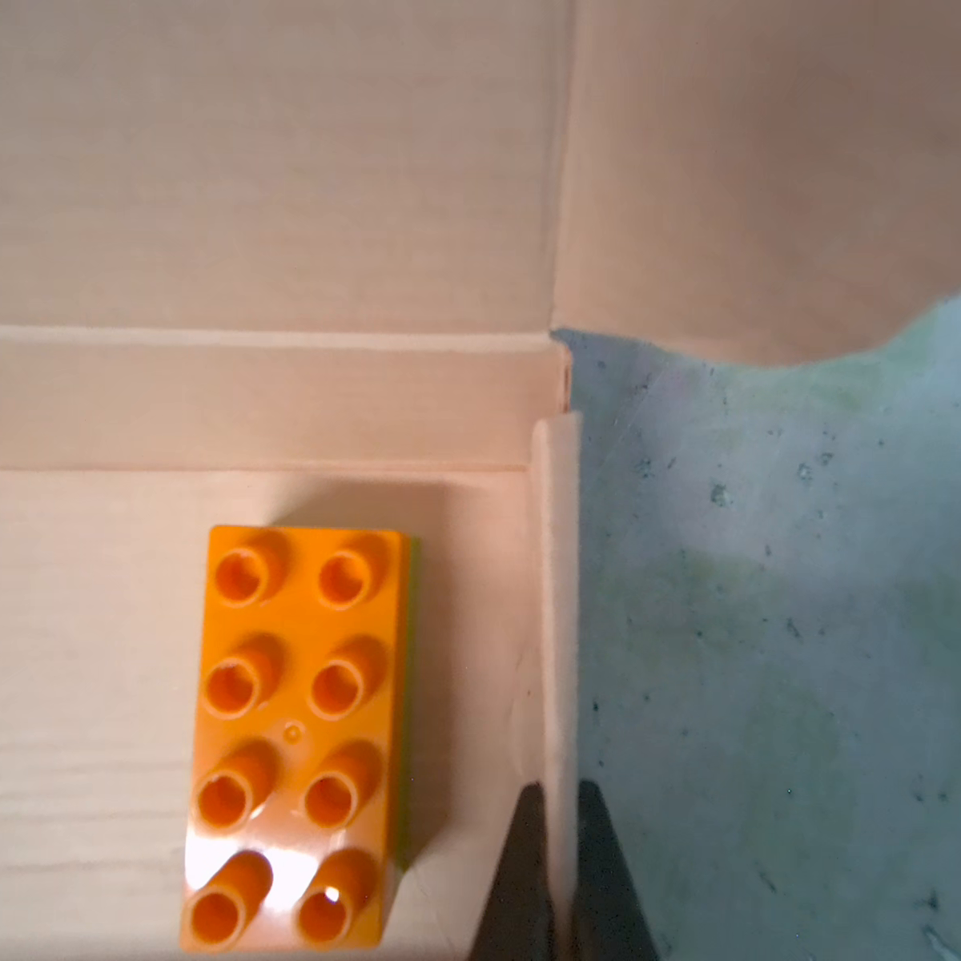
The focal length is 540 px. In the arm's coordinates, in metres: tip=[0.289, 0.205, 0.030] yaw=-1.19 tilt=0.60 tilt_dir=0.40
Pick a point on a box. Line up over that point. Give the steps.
Box: pixel (185, 262)
Spot straight below the gripper: (549, 776)
Gap right in the image ~ -0.038 m
Gap up in the image ~ 0.069 m
Image right, in the arm's axes = (cos(yaw), sin(yaw)) = (cos(-1.19), sin(-1.19)) = (0.372, -0.928)
Image up, in the arm's axes = (-sin(yaw), cos(yaw)) = (0.928, 0.372)
Move = gap right * image right + gap up * image up = -0.038 * (0.372, -0.928) + 0.069 * (0.928, 0.372) = (0.050, 0.061) m
New position = tip + move = (0.289, 0.205) + (0.050, 0.061) = (0.339, 0.266) m
Distance to move = sqrt(0.050**2 + 0.061**2) = 0.079 m
Lined up already (within 0.02 m)? 0.079 >= 0.02, so no
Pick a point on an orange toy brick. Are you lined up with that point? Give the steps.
Orange toy brick: pixel (297, 725)
Spot straight below the gripper: (549, 776)
Gap right in the image ~ -0.043 m
Gap up in the image ~ 0.015 m
Image right, in the arm's axes = (cos(yaw), sin(yaw)) = (cos(-1.19), sin(-1.19)) = (0.372, -0.928)
Image up, in the arm's axes = (-sin(yaw), cos(yaw)) = (0.928, 0.372)
Move = gap right * image right + gap up * image up = -0.043 * (0.372, -0.928) + 0.015 * (0.928, 0.372) = (-0.002, 0.045) m
New position = tip + move = (0.289, 0.205) + (-0.002, 0.045) = (0.287, 0.250) m
Distance to move = sqrt((-0.002)**2 + 0.045**2) = 0.045 m
Lined up (within 0.02 m)? 0.045 >= 0.02, so no
